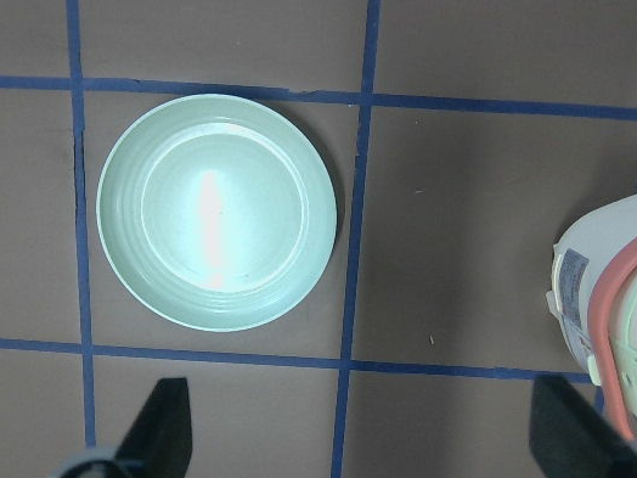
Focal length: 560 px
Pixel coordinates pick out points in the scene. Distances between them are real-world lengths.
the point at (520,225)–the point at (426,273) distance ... 9.0cm
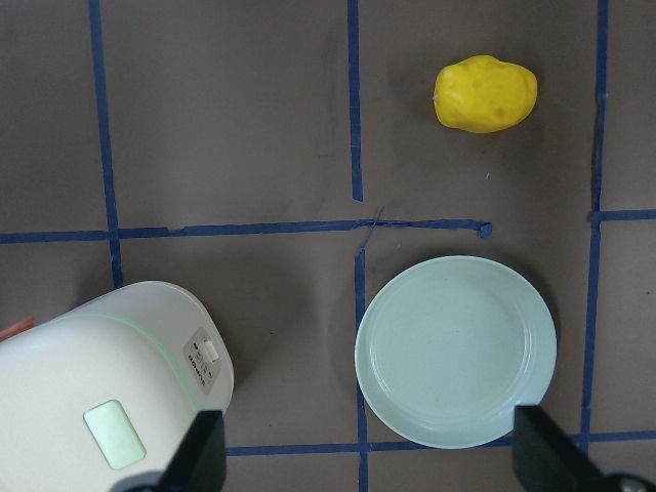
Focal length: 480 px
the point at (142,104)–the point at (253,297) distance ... 21.4cm
